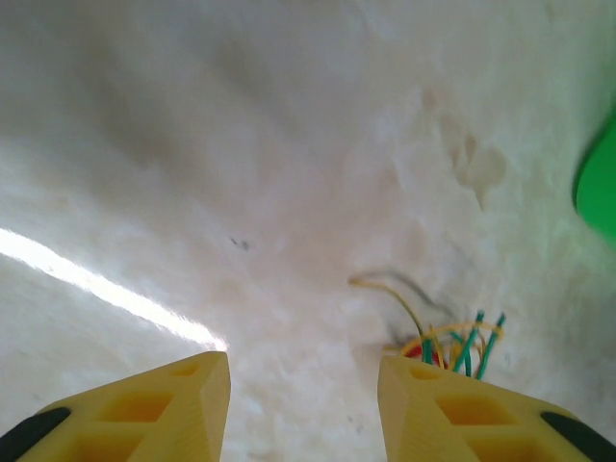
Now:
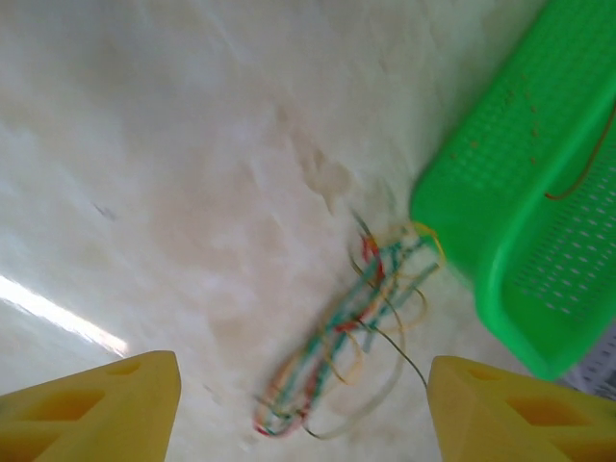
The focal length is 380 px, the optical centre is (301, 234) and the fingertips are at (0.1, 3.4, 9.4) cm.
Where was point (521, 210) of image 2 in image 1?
out of view
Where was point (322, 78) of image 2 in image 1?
[476, 43]
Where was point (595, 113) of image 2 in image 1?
out of view
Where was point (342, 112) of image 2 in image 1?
[498, 83]
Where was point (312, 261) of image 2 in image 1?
[461, 268]
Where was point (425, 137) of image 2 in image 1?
[596, 95]
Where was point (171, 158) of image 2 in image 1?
[307, 170]
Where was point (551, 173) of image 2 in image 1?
out of view
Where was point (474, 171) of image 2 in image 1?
out of view
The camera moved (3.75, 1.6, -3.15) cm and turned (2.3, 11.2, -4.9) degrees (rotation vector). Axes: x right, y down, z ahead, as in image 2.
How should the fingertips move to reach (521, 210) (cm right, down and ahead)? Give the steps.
In image 1: out of view, so can't triangulate
Depth by eye ≈ 19.0 cm
Right of the camera = (x − centre x) × depth / focal length = (521 − 301) × 19.0 / 380 = 11.0 cm
Down from the camera = (y − centre y) × depth / focal length = (210 − 234) × 19.0 / 380 = -1.2 cm
From the fingertips = (right, down, depth) − fingertips = (11.0, -1.2, 19.0) − (0.1, 3.4, 9.4) = (10.9, -4.6, 9.6) cm
If I closed now, would that point be between the fingertips? no
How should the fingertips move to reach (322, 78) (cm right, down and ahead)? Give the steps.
In image 1: (476, 43)
Lens distortion: small
Without the rotation = (476, 43) rotated by (-2.3, -11.2, 4.9) degrees = (404, 85)
Disparity in x = 404 − 322 = 82 px
Pixels from centre = 404 − 301 = 103 px
Depth = (focal length × move right − pixels from centre × move ahead) / disparity = (380 × 3.75 − 103 × (-3.15)) / 82 = (1425 − (-324.45)) / 82 = 1749.45 / 82 = 21.3 cm
Right of the camera = (x − centre x) × depth / focal length = (322 − 301) × 21.3 / 380 = 1.2 cm
Down from the camera = (y − centre y) × depth / focal length = (78 − 234) × 21.3 / 380 = -8.7 cm
From the fingertips = (right, down, depth) − fingertips = (1.2, -8.7, 21.3) − (0.1, 3.4, 9.4) = (1.1, -12.1, 11.9) cm
If I closed now, would that point be between the fingertips? no
